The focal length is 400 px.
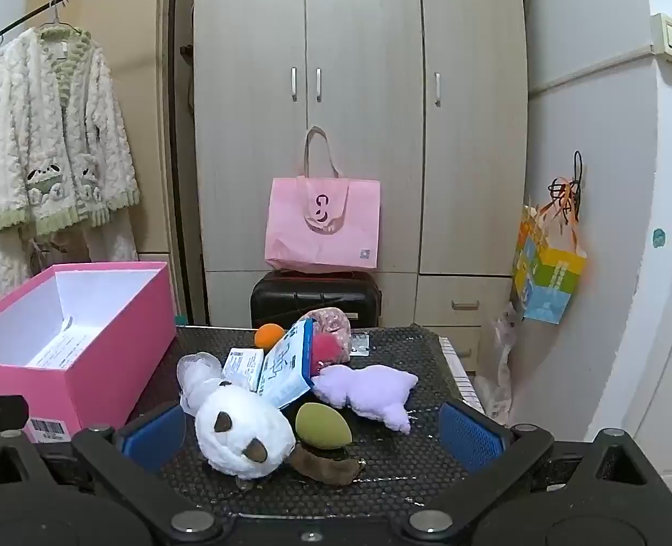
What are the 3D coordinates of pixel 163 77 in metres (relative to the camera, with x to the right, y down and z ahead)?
(-0.597, -0.715, 1.222)

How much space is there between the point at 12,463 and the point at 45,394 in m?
0.270

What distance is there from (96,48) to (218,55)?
437 mm

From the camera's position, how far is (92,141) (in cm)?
109.7

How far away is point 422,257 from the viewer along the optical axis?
4.258ft

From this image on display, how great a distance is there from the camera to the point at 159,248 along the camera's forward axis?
4.618ft

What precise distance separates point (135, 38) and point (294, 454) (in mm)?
1479

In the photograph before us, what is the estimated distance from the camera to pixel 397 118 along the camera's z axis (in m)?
1.160

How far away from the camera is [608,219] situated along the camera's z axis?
2.420 feet

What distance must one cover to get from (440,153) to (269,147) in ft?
1.714

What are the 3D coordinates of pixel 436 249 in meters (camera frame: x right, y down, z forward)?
(0.329, -0.081, 1.290)

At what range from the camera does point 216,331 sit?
22.60 inches

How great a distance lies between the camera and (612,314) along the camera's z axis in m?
0.705

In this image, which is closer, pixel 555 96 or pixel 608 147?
pixel 608 147

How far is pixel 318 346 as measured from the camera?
442 millimetres

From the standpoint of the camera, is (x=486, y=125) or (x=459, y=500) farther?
(x=486, y=125)

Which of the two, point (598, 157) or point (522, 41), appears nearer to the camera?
point (598, 157)

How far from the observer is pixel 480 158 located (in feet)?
3.915

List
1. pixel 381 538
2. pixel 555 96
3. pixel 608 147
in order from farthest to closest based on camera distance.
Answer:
pixel 555 96
pixel 608 147
pixel 381 538

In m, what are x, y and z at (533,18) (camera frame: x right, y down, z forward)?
(0.675, -0.878, 1.044)

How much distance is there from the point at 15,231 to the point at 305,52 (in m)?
0.994

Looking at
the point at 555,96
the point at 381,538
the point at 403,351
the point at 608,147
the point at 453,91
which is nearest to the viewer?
the point at 381,538

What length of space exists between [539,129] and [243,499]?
51.21 inches
